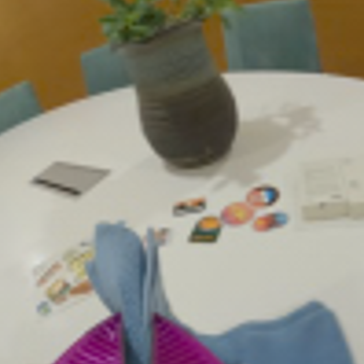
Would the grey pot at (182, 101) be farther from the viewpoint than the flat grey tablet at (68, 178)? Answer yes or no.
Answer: No
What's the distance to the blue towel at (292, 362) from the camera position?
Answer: 26.4 cm
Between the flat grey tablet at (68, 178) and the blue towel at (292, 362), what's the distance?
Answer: 73.8 cm
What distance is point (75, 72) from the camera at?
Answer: 324.1 cm
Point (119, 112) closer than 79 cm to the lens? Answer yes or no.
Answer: No
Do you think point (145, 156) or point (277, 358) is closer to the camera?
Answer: Point (277, 358)
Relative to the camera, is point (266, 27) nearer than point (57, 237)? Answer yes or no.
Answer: No
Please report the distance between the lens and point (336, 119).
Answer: 66.1 cm
